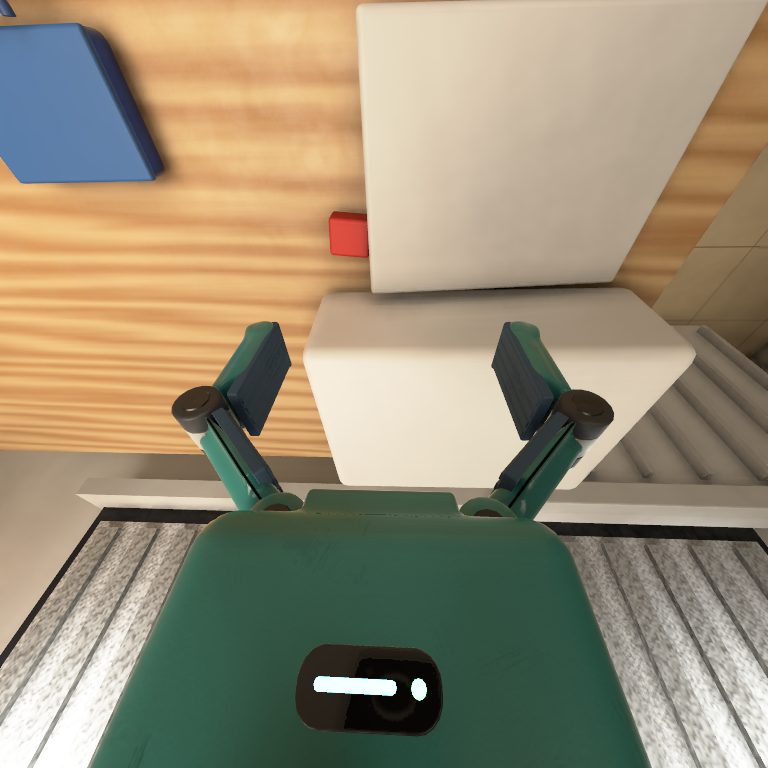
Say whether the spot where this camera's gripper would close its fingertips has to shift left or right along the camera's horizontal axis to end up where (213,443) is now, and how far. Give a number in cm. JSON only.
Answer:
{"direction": "left", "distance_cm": 5.5}

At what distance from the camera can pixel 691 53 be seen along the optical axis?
229 millimetres

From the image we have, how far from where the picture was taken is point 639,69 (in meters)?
0.234

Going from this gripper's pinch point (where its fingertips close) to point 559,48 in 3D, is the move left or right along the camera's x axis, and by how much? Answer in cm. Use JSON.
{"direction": "right", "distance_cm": 13.0}

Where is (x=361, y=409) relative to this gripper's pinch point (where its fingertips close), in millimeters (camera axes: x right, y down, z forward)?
(-30, 49, 223)

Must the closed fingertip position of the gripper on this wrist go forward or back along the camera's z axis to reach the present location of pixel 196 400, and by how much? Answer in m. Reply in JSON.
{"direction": "back", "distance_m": 0.041}

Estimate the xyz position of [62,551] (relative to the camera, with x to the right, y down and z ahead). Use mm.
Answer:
(-935, 487, 860)

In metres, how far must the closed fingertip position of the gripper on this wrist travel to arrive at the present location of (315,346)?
0.191

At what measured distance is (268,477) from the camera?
0.081 m

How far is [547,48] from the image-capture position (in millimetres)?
223

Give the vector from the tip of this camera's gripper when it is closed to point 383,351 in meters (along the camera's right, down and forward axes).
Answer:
(-0.003, -0.015, 0.167)

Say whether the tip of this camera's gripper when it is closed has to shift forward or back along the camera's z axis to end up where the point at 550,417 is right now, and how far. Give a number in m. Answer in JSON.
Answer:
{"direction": "back", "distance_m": 0.045}

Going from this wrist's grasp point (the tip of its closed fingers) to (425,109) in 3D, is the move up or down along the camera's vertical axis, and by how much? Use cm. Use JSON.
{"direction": "up", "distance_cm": 20.7}

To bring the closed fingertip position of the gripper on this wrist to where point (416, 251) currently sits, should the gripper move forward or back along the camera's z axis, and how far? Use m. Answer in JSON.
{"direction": "forward", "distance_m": 0.190}

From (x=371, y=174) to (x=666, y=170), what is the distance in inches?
11.15

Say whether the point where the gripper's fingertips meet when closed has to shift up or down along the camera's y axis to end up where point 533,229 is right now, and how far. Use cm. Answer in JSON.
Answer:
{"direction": "up", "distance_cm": 14.6}

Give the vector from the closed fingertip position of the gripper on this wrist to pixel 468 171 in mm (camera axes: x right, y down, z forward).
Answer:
(76, -179, 140)

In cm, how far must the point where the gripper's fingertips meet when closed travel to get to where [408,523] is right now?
9.2

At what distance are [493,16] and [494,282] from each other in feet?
0.686

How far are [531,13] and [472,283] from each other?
204 mm
